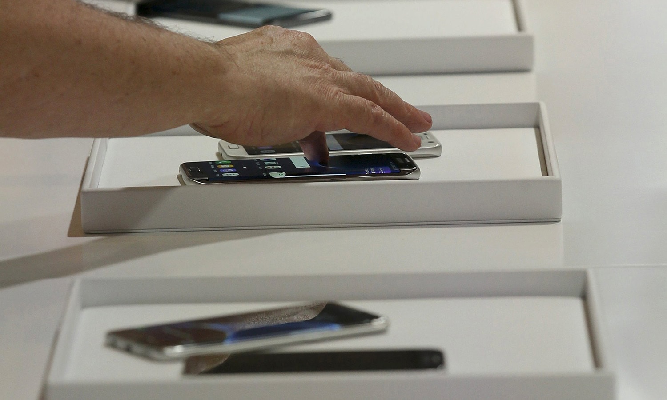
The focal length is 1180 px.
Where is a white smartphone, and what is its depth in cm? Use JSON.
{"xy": [246, 332], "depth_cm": 61.0}
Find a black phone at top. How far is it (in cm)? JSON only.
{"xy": [301, 169], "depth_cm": 76.1}
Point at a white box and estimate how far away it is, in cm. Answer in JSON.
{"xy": [444, 189], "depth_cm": 73.9}
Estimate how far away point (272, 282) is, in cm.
64.6
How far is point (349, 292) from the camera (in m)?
0.650
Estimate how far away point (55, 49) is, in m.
0.655
